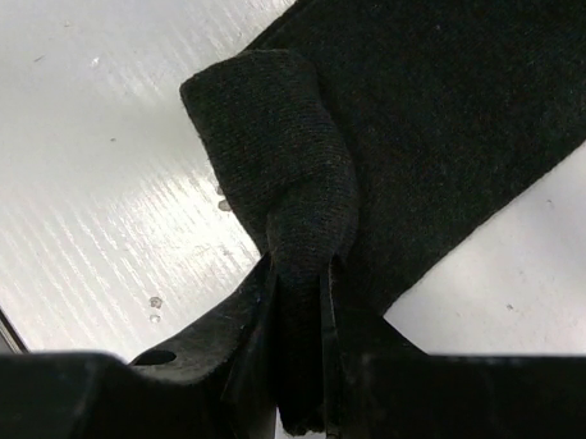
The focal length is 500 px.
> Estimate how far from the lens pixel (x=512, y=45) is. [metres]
0.144 m.
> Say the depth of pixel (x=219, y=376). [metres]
0.066 m.
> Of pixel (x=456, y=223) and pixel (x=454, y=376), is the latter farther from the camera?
No.
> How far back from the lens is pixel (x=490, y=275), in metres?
0.154 m.
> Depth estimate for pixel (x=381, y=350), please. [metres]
0.078 m.
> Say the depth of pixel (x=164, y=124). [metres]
0.166 m.
